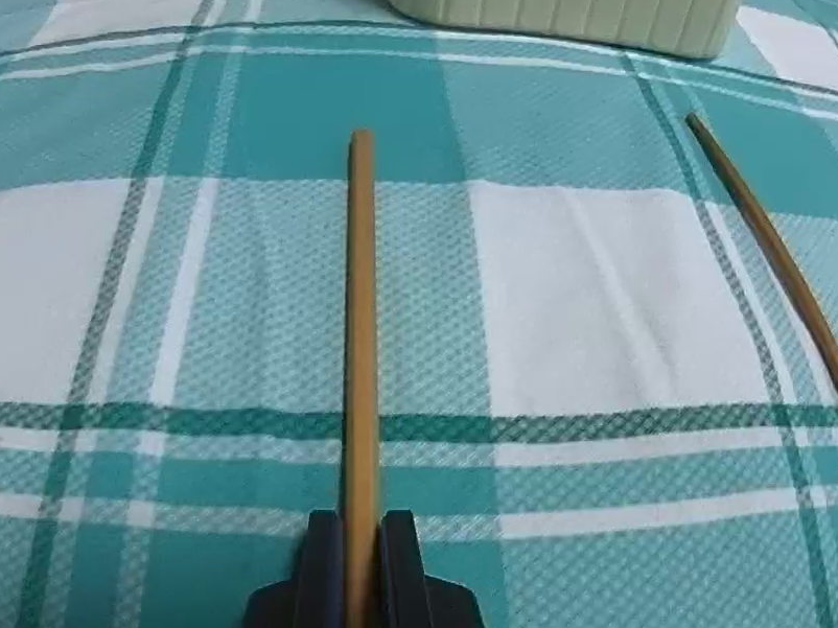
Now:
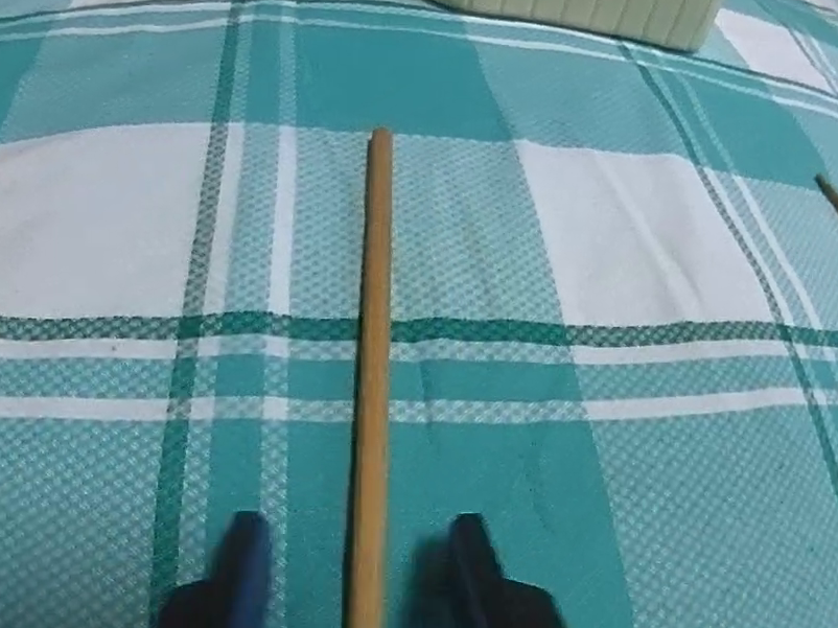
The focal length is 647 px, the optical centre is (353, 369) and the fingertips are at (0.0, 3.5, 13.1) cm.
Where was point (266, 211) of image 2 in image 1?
[167, 283]
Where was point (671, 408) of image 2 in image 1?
[614, 521]
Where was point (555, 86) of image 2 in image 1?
[531, 110]
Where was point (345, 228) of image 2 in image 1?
[249, 301]
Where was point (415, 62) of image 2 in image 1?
[369, 90]
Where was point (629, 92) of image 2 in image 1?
[622, 113]
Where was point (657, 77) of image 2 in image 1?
[661, 93]
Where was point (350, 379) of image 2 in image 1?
[226, 480]
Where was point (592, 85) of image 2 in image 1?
[578, 106]
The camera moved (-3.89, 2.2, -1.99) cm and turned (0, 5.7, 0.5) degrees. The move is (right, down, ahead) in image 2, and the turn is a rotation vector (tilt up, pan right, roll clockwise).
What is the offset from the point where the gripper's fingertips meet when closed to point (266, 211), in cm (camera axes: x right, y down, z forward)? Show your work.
Match in image 1: (167, 283)
Lens distortion: small
With the camera's turn undone = (167, 283) rotated by (0, -5.7, -0.5) degrees = (94, 282)
Shift in x = 94 − 266 = -172 px
Pixels from centre = 94 − 353 = -259 px
Depth = (focal length × move right − pixels from centre × move ahead) ÷ shift = (647 × (-3.89) − (-259) × (-1.99)) ÷ (-172) = (-2516.83 − 515.41) ÷ (-172) = -3032.24 ÷ (-172) = 17.6 cm
Right of the camera = (x − centre x) × depth ÷ focal length = (266 − 353) × 17.6 ÷ 647 = -2.4 cm
Down from the camera = (y − centre y) × depth ÷ focal length = (211 − 369) × 17.6 ÷ 647 = -4.3 cm
Offset = (right, down, depth) − fingertips = (-2.4, -4.3, 17.6) − (0.0, 3.5, 13.1) = (-2.4, -7.8, 4.5) cm
Is that point where the fingertips would close? no
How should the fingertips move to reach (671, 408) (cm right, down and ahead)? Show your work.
Match in image 1: (614, 521)
Lens distortion: too large to triangulate
Depth by eye ≈ 15.2 cm
Right of the camera ≈ 8.2 cm
Down from the camera ≈ 1.0 cm
Offset = (right, down, depth) − fingertips = (8.2, 1.0, 15.2) − (0.0, 3.5, 13.1) = (8.2, -2.5, 2.1) cm
Is that point where the fingertips would close? no
